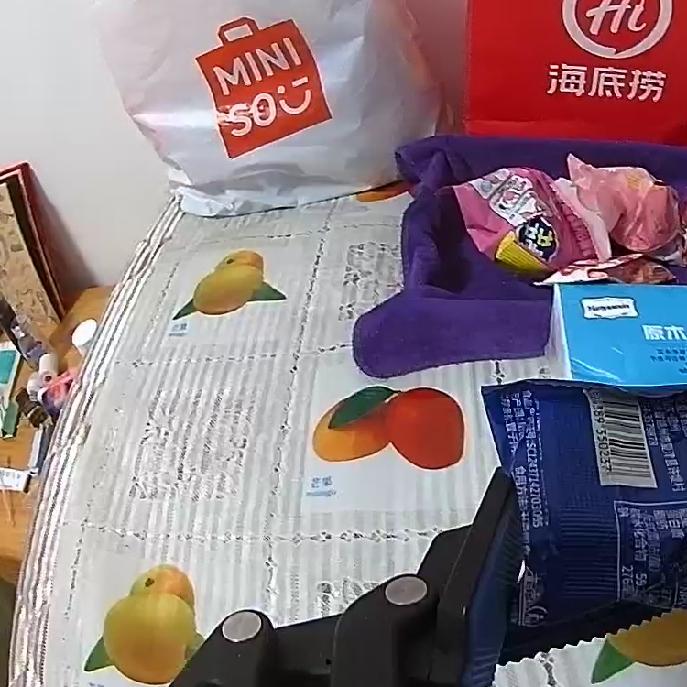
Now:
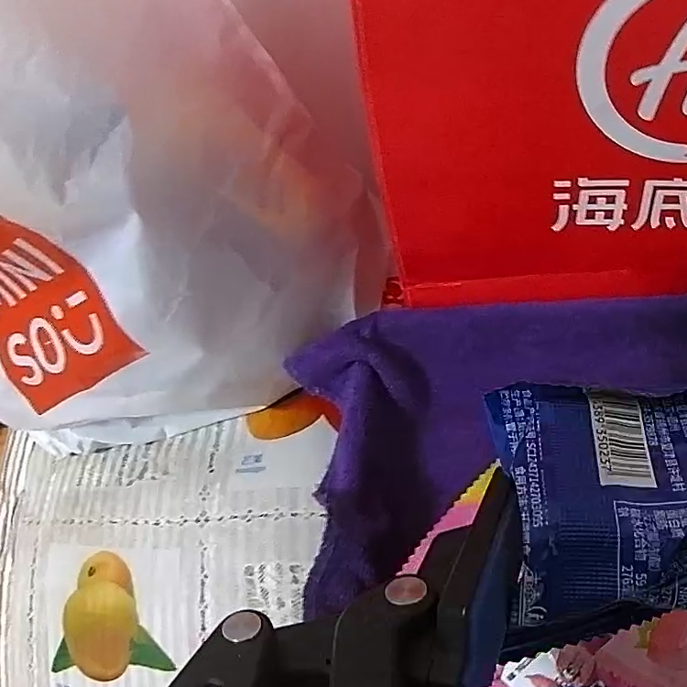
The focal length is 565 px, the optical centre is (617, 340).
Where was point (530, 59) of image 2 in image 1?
[542, 3]
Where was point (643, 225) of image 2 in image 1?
[594, 94]
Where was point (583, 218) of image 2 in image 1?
[564, 87]
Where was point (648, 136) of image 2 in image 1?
[594, 43]
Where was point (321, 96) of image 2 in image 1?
[422, 35]
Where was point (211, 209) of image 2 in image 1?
[388, 50]
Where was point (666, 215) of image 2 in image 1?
[606, 88]
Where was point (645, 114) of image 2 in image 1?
[593, 31]
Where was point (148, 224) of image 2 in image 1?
[366, 43]
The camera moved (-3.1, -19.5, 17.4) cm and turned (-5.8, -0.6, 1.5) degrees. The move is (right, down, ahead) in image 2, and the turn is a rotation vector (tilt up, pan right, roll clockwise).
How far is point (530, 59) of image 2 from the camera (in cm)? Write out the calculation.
Same point in image 1: (542, 3)
Lens distortion: too large to triangulate
Estimated depth ≈ 16.2 cm
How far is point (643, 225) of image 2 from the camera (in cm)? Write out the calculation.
Same point in image 1: (594, 94)
Lens distortion: too large to triangulate
Estimated depth ≈ 23.3 cm
